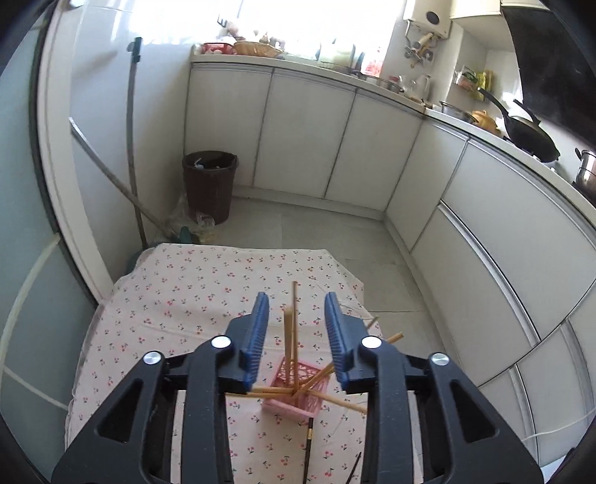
**Given 30 cm, is the mop handle @ (131, 149) nearer the camera than that?
1) No
2) Yes**
1

**Depth to the dark bin @ (209, 184), please.
1) 89 cm
2) 61 cm
3) 128 cm**
1

**Distance, the dark bin @ (209, 184) to the spot at pixel (132, 317)?
1) 16 cm
2) 8 cm
3) 32 cm
4) 66 cm**
4

**Could you figure out which of the spot at pixel (205, 159) and the spot at pixel (132, 317) is farther away?
1) the spot at pixel (132, 317)
2) the spot at pixel (205, 159)**
2

**Let me know the depth of the spot at pixel (431, 367).
1) 3 cm
2) 30 cm
3) 6 cm
4) 14 cm**
3

**Which is closer: the spot at pixel (241, 60), the spot at pixel (354, 141)?
1) the spot at pixel (241, 60)
2) the spot at pixel (354, 141)**
1

